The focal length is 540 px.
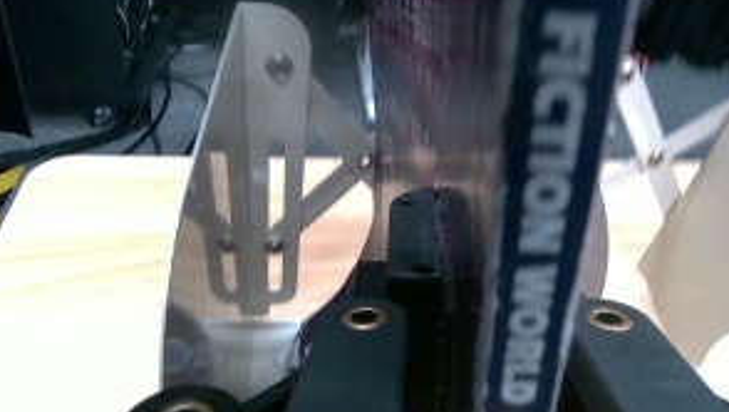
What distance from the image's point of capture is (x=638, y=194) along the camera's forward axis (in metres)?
0.41

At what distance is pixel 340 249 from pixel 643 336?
271 millimetres

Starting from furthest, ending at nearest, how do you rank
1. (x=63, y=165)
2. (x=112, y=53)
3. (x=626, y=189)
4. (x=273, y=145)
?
(x=112, y=53), (x=626, y=189), (x=63, y=165), (x=273, y=145)

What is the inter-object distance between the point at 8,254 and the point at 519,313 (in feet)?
1.09

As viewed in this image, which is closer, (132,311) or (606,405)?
(606,405)

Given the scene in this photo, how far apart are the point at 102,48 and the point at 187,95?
1.061ft

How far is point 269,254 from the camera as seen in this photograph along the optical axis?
0.26 m

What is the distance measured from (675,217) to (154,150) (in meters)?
1.33

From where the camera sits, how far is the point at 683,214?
284mm

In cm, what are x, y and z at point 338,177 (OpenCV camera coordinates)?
(-1.1, -1.3, 23.7)

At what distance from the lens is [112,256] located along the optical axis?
31.4cm

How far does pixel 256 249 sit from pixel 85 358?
10.0 centimetres

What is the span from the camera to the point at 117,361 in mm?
267

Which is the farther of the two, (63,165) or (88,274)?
(63,165)

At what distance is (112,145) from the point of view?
4.553ft

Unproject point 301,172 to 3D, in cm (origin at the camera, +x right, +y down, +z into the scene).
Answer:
(-2.6, -1.4, 22.7)

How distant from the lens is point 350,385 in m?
0.06

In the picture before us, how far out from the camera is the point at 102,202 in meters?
0.34

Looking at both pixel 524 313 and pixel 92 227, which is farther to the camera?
pixel 92 227

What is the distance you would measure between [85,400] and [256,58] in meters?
0.18

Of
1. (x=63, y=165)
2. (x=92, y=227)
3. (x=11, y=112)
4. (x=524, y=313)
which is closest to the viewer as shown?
(x=524, y=313)

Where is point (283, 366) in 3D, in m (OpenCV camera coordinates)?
(-0.039, 0.078, 0.265)

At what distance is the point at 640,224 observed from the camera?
15.22 inches
